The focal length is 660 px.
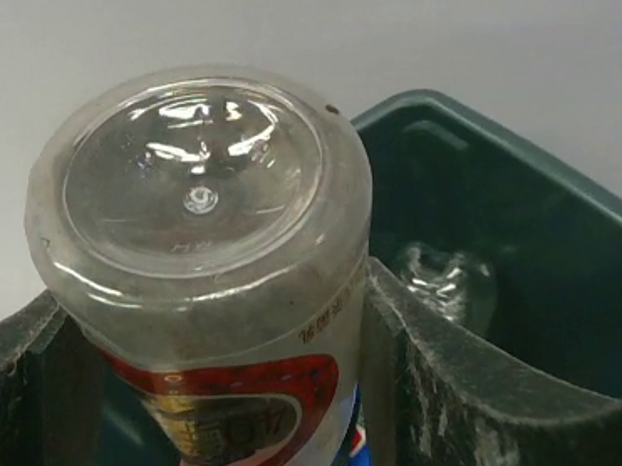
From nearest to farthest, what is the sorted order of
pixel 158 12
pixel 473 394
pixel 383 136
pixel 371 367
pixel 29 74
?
pixel 473 394 < pixel 371 367 < pixel 383 136 < pixel 158 12 < pixel 29 74

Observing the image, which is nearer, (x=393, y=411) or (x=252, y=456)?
(x=393, y=411)

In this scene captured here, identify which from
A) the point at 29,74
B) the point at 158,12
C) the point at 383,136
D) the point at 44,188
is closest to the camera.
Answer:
the point at 44,188

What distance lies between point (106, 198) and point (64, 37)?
15.09 inches

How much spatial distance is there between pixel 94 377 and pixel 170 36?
35.2 centimetres

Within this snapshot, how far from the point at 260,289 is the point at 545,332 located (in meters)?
0.338

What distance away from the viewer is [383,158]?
371 millimetres

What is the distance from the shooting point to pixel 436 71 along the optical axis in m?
0.428

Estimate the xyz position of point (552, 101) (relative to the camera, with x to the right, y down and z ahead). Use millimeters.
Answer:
(157, -86, 434)

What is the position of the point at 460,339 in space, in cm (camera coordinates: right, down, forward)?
(2.1, 1.5, 9.8)

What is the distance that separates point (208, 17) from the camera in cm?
41.3

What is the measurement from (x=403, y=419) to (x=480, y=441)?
0.037 meters

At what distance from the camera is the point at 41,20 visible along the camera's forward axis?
427 millimetres

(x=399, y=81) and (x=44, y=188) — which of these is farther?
(x=399, y=81)

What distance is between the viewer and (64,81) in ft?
1.536

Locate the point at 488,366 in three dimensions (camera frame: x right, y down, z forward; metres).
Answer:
(0.023, 0.017, 0.087)

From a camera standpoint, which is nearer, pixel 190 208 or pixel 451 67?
pixel 190 208

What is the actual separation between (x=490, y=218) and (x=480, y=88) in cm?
10.9

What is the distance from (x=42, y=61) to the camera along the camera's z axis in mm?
455

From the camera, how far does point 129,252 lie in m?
0.097

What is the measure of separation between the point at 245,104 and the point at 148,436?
30.5 cm

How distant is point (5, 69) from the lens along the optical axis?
46.5 centimetres

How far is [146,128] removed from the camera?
0.374ft
